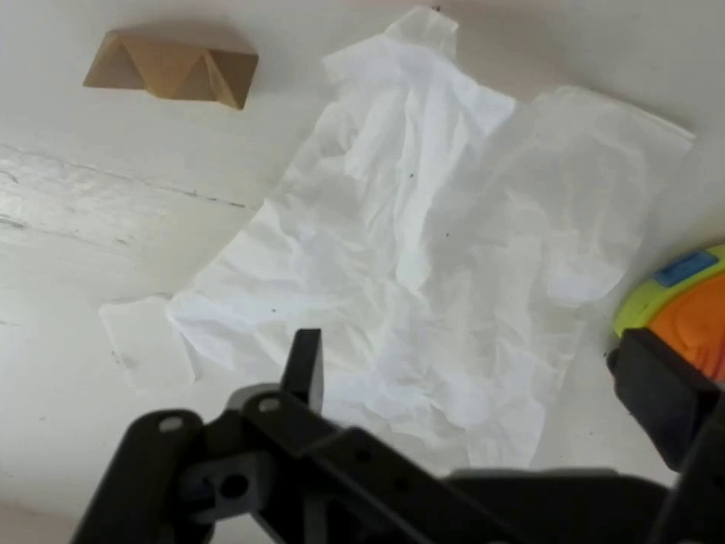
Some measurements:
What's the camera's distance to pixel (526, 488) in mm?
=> Pixel (526, 488) is at a depth of 92 millimetres.
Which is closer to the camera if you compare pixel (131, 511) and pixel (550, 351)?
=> Pixel (131, 511) and pixel (550, 351) differ in depth, and the closer of them is pixel (131, 511).
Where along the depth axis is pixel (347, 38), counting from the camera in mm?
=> The z-distance from the camera to pixel (347, 38) is 225 millimetres.
